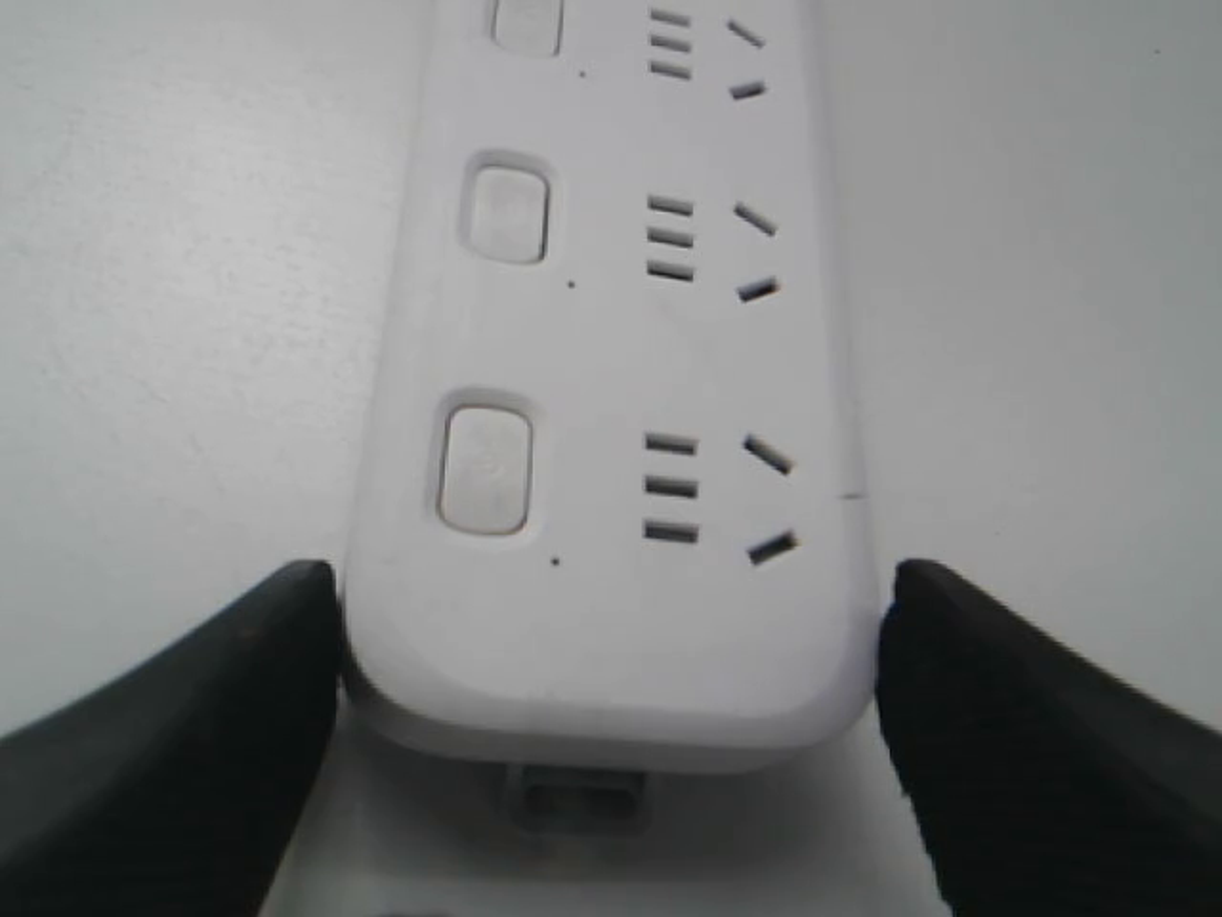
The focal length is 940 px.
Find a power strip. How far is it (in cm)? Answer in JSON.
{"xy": [608, 564], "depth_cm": 12.0}
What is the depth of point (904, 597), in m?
0.116
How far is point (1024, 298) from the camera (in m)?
0.207
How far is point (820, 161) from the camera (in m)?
0.161
